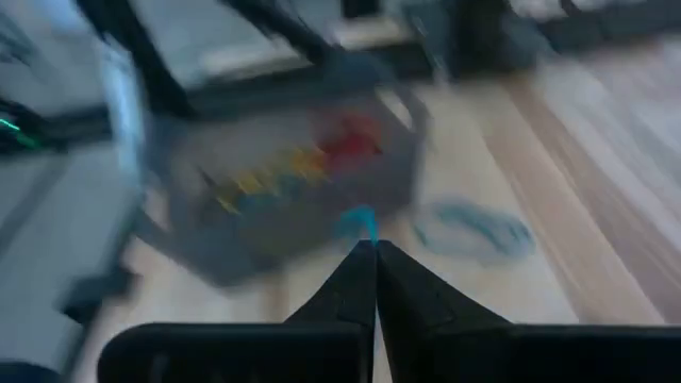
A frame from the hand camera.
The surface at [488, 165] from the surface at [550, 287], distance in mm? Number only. 114
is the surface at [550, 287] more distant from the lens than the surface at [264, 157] no
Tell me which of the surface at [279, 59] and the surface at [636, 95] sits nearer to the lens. surface at [636, 95]
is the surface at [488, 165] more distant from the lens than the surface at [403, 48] no
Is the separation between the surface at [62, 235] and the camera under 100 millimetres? no
